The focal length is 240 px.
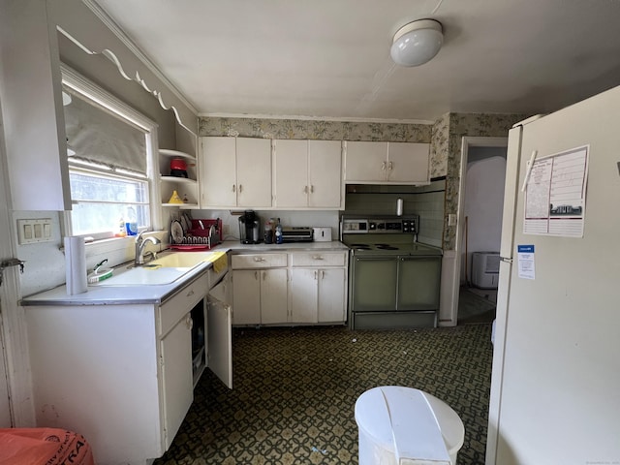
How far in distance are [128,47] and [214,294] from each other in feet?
5.63

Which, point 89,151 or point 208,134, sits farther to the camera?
point 208,134

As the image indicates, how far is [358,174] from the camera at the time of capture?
2771mm

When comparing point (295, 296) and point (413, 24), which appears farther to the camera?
point (295, 296)

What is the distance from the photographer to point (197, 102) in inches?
92.7

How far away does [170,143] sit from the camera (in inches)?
101

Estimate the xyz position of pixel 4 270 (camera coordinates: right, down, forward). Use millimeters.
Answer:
(-1310, 164, 1040)

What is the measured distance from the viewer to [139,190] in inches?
84.4

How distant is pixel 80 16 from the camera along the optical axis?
1.11 m

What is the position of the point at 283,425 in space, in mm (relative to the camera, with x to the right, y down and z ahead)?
(-164, 1189, 1492)

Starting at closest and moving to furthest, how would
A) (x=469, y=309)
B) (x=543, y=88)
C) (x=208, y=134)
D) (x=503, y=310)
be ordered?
(x=503, y=310)
(x=543, y=88)
(x=208, y=134)
(x=469, y=309)

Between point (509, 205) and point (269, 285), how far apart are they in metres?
2.12

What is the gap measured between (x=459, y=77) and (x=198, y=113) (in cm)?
247

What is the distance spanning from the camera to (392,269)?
8.50 ft

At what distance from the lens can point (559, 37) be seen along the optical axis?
140 cm

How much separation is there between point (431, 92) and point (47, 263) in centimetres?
290

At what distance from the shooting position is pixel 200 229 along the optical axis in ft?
9.14

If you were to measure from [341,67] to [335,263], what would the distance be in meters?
1.75

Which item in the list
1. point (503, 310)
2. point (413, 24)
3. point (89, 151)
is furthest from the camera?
point (89, 151)

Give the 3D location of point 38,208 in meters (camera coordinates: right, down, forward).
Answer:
(-1.17, -0.10, 1.04)

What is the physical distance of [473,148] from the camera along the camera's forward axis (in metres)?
3.74

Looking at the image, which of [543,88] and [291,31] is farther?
[543,88]

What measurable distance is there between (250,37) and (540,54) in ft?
6.02
